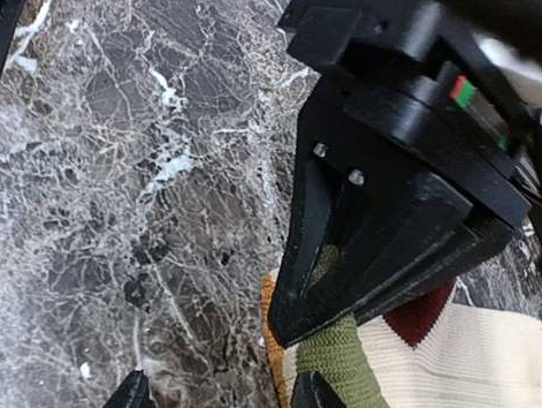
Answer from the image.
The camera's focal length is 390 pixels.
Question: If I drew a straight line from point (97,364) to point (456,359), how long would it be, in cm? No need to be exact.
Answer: Around 16 centimeters

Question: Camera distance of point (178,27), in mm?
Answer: Around 217 millimeters

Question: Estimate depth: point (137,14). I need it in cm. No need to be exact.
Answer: Around 21 centimeters

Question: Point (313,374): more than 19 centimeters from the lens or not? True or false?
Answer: False

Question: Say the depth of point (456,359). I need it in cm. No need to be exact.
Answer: Around 17 centimeters

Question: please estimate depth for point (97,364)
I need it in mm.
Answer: Around 112 millimeters

